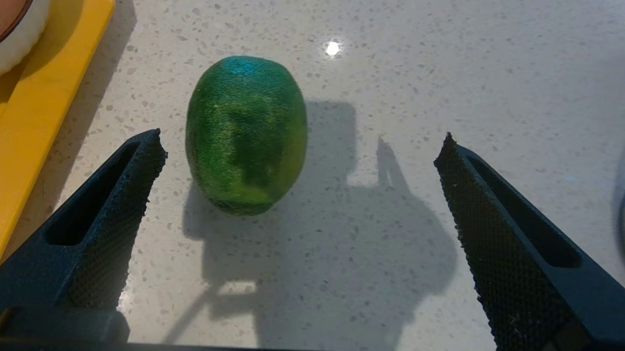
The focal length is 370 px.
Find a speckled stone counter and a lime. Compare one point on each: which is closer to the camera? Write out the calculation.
Speckled stone counter: pixel (411, 46), depth ≈ 26.3 cm
Lime: pixel (245, 135), depth ≈ 16.9 cm
Depths: 16.9 < 26.3
Closer: lime
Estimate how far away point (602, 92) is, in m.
0.293
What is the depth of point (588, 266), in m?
0.074
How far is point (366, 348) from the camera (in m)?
0.224
